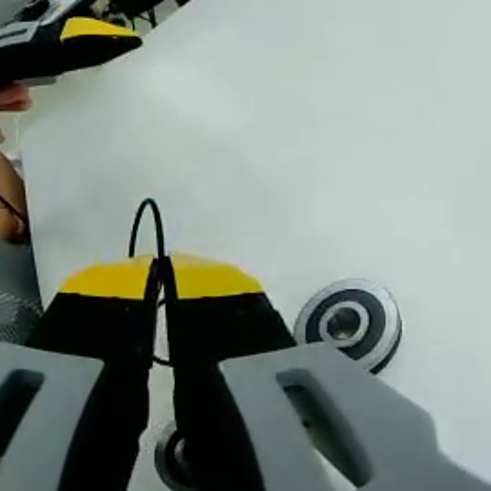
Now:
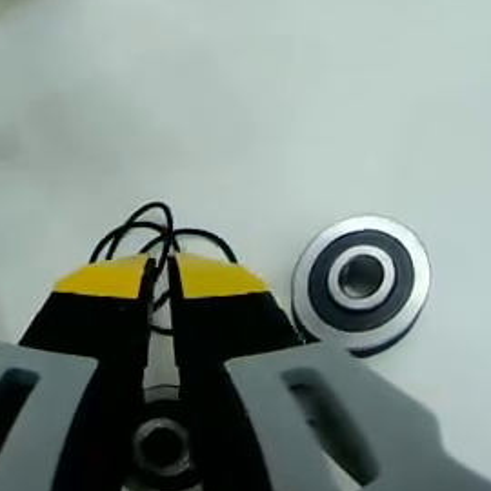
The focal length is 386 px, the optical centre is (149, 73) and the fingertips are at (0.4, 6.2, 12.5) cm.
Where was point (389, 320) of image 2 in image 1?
[367, 353]
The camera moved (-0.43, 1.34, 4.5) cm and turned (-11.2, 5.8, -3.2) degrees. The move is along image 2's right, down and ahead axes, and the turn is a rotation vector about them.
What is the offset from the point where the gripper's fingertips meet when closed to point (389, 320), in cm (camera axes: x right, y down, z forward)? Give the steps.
In image 1: (367, 353)
Lens distortion: noticeable, but triangulation still works here
With the camera's turn undone = (367, 353) rotated by (11.2, -5.8, 3.2) degrees = (287, 250)
Shift in x = 287 - 389 = -102 px
Pixels from centre = 287 - 149 = 138 px
Depth = (focal length * move right - pixels from centre * move ahead) / shift = (386 * (-0.43) - 138 * 4.5) / (-102) = (-165.98 - 621) / (-102) = -786.98 / (-102) = 7.7 cm
Right of the camera: about 6.9 cm
Down from the camera: about 7.1 cm
Offset = (right, down, depth) - fingertips = (6.9, 7.1, 7.7) - (0.4, 6.2, 12.5) = (6.5, 0.9, -4.8) cm
Is that point where the fingertips would close? no
